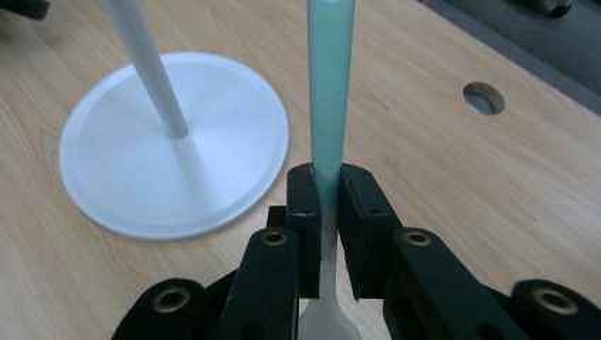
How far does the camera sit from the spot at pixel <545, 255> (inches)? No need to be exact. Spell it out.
Eleven inches.
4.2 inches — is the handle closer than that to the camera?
Yes.
